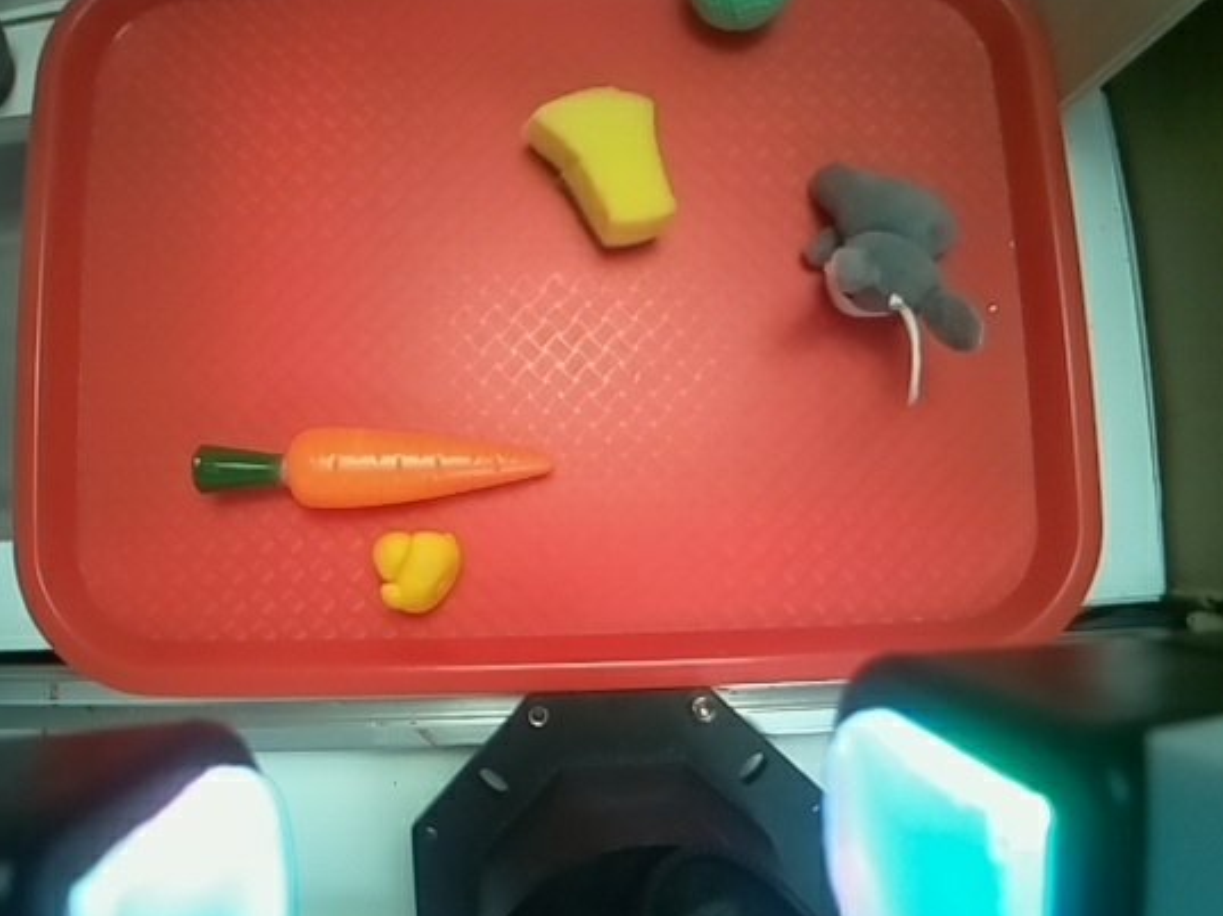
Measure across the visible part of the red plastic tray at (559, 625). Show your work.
Real span ≈ 42.0 cm
Edges: (21, 320), (1082, 320)
Span in pixels = 1082 - 21 = 1061 px
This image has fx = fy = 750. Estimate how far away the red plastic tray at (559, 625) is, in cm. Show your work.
Distance from the camera = focal length · real span / span in pixels = 750 · 42.0 / 1061 = 29.7 cm
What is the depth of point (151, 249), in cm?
29.8
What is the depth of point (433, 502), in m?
0.291
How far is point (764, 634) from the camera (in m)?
0.290
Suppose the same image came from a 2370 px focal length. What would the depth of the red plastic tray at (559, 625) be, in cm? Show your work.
Distance from the camera = focal length · real span / span in pixels = 2370 · 42.0 / 1061 = 93.8 cm
